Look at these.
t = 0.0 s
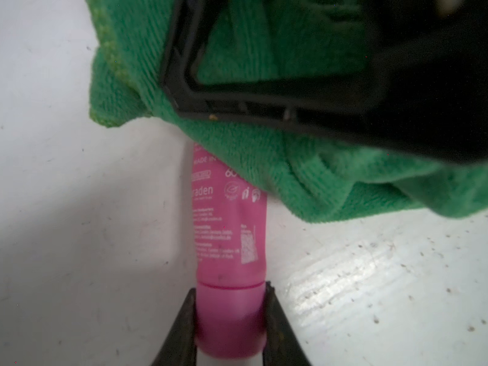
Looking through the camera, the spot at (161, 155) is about 10 centimeters away.
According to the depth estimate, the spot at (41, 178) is 10 centimeters from the camera.
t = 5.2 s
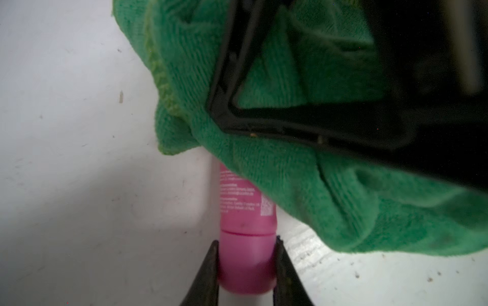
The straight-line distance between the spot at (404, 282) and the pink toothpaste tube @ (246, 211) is 10 centimeters.
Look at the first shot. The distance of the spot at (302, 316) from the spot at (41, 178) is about 14 centimeters.
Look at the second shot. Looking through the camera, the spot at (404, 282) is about 10 centimeters away.
